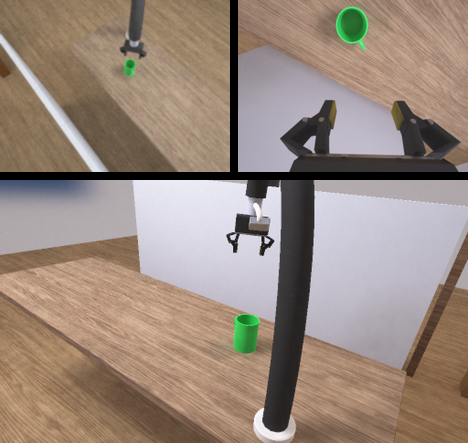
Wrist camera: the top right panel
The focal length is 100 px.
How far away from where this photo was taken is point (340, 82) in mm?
441

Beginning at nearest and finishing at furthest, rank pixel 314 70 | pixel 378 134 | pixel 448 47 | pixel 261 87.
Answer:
pixel 448 47, pixel 261 87, pixel 378 134, pixel 314 70

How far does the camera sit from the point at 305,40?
347mm

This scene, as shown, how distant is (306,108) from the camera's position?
623 millimetres

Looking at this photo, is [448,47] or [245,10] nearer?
[245,10]

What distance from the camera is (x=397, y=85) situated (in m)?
0.452

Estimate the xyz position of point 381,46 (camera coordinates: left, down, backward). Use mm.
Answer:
(-98, -135, -360)

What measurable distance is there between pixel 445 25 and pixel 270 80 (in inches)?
33.10

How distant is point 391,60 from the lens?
387 millimetres

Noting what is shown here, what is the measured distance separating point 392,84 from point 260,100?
629mm

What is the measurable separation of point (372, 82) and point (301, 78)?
1.894 feet

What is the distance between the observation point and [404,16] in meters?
0.311

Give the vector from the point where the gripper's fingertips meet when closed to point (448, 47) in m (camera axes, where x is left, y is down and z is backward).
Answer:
(-0.319, -0.157, -0.239)

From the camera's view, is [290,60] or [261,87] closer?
[261,87]

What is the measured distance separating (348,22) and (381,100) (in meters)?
0.355

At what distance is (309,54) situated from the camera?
37.4 cm

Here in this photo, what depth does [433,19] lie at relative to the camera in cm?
31.6

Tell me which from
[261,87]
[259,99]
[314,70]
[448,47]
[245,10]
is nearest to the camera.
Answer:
[245,10]

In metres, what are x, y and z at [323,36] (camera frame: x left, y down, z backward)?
(0.096, -0.161, -0.340)

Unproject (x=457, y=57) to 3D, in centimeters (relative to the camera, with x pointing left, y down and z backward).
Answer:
(-38.1, -10.5, -38.4)

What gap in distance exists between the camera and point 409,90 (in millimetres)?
470

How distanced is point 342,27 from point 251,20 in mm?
271

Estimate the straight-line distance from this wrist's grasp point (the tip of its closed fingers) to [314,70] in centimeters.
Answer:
90.3

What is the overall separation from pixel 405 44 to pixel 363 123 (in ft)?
2.101

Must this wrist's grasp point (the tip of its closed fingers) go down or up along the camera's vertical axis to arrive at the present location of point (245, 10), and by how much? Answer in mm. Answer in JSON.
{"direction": "up", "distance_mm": 240}

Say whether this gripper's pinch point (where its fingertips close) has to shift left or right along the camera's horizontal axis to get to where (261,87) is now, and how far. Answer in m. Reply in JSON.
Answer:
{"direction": "left", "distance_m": 0.503}
